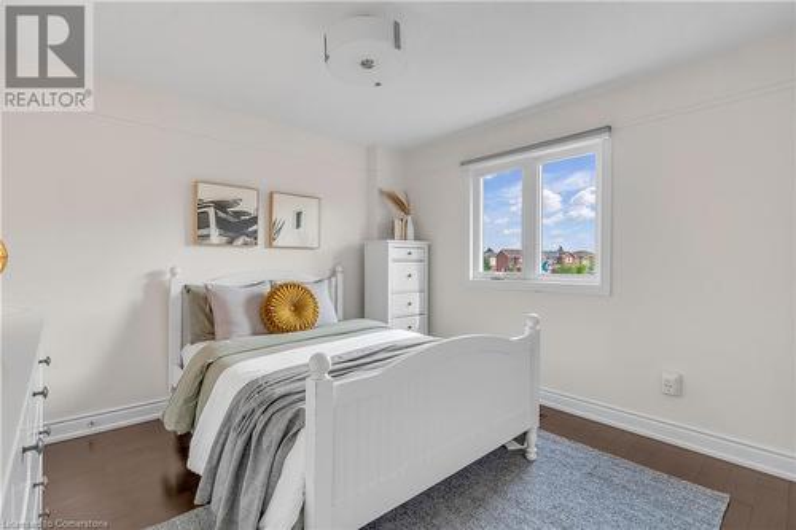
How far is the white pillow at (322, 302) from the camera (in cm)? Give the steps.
Edges: (316, 280), (328, 325)
True span: about 35.9 cm
Apparent span = sqrt((328 - 316)^2 + (325 - 280)^2) = 47 px
Focal length: about 400 px
Distance = focal length * true span / apparent span = 400 * 35.9 / 47 = 305.5 cm
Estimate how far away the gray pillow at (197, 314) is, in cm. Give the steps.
Edges: (194, 285), (202, 341)
True span: about 38.2 cm
Apparent span = sqrt((202 - 194)^2 + (341 - 285)^2) = 57 px
Distance = focal length * true span / apparent span = 400 * 38.2 / 57 = 268.1 cm
